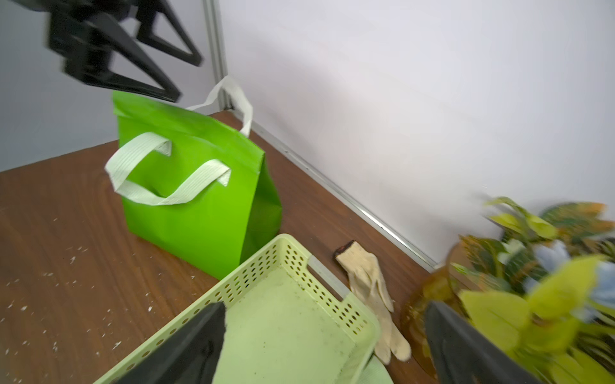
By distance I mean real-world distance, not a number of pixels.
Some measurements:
### Give me the direct distance from the spot at pixel x=545, y=163 to the spot at pixel x=160, y=256. A rough figure will do. Say it as you would aloud.
Sixty-four centimetres

### Give me the direct distance from the spot at pixel x=311, y=17 to the spot at pixel x=114, y=164. A rough figure will do. Say it as you would aloud.
Forty-two centimetres

### Give me the direct distance from the spot at pixel x=306, y=335 to the spot at pixel x=135, y=342. A rough figure will do. Say it as you would aloud.
Twenty-six centimetres

### Which would the camera see as farther away: the spot at pixel x=545, y=163 or the spot at pixel x=418, y=357?
The spot at pixel x=418, y=357

### How far off is the spot at pixel x=114, y=164 from whoever took this picture? A rough figure will do. Say it as you would aloud.
Twenty-eight centimetres

### Depth check: which is nearer the camera, the spot at pixel x=135, y=342 or the spot at pixel x=160, y=256?
The spot at pixel x=135, y=342

### Compute the depth of the spot at pixel x=306, y=335 in camera coordinates. A rough figure will do. Say it as you would aloud.
Thirty-six centimetres

### Depth of the spot at pixel x=311, y=17 from the viewer? A rough figure will do. Say it as you would aloud.
Forty-four centimetres

